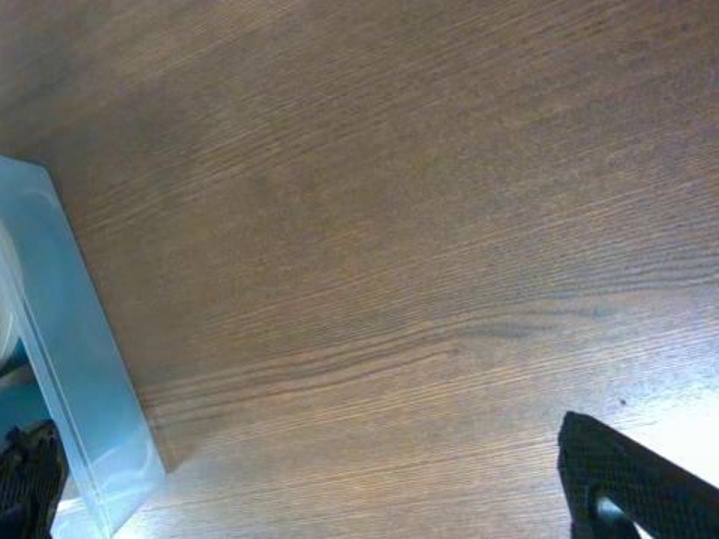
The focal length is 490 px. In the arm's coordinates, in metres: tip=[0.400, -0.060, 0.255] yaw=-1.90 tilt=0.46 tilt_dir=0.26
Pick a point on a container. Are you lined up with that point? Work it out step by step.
Container: at (87, 391)
Where the gripper would land: (398, 300)
Offset right in the picture: about -0.220 m
Offset up in the picture: about -0.069 m
Picture right, in the arm's axes = (cos(yaw), sin(yaw)) = (cos(-1.90), sin(-1.90)) = (-0.323, -0.946)
Picture up, in the arm's axes = (-sin(yaw), cos(yaw)) = (0.946, -0.323)
Move = offset right * picture right + offset up * picture up = -0.220 * (-0.323, -0.946) + (-0.069) * (0.946, -0.323) = (0.006, 0.230) m
Goal = tip + move = (0.400, -0.060) + (0.006, 0.230) = (0.406, 0.170) m
Length of the move = sqrt(0.006^2 + 0.230^2) = 0.230 m
Lined up (within 0.02 m)? 0.230 >= 0.02, so no
